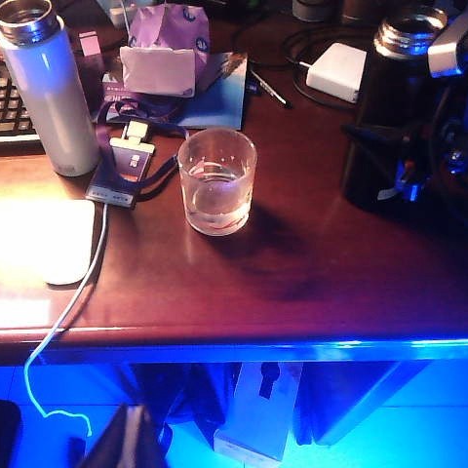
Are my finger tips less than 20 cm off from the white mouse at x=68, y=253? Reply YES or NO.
NO
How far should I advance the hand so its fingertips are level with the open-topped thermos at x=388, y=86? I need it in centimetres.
32.9 cm
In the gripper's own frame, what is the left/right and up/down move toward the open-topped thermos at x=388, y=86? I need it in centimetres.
right: 18.6 cm, up: 0.7 cm
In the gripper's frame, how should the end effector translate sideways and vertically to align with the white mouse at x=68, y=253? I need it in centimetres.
left: 11.2 cm, down: 17.3 cm
